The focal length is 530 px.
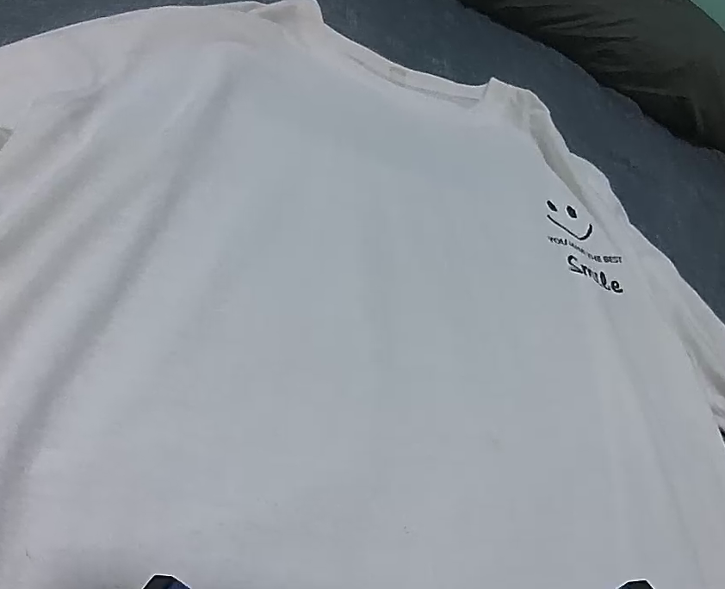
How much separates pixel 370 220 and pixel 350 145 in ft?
0.21

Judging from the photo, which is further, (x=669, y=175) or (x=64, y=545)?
(x=669, y=175)

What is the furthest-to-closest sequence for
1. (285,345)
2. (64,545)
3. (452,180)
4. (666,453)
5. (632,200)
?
(632,200)
(452,180)
(666,453)
(285,345)
(64,545)

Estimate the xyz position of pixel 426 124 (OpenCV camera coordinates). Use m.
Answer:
(0.042, -0.119, 0.356)

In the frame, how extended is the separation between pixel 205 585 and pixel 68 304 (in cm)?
9.9

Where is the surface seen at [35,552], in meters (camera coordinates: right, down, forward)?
(-0.087, 0.060, 0.108)

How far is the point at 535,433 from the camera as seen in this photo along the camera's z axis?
209mm

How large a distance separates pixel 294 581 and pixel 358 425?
5.9 centimetres

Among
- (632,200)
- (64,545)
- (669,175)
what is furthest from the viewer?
(669,175)

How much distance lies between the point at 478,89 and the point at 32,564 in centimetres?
44.5

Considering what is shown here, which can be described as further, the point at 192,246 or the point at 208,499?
the point at 192,246

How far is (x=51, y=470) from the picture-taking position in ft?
0.41

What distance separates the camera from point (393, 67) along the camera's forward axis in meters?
0.41

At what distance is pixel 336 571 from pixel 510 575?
0.07m

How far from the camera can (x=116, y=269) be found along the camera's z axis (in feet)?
0.57

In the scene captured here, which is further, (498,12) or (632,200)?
(498,12)

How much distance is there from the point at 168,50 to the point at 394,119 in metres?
0.15

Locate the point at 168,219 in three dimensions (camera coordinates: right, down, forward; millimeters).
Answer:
(-76, -32, 201)

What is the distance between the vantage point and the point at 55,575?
106mm

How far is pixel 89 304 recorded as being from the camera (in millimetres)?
162

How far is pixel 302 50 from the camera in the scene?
356mm

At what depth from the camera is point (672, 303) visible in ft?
1.07

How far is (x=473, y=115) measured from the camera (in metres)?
0.40
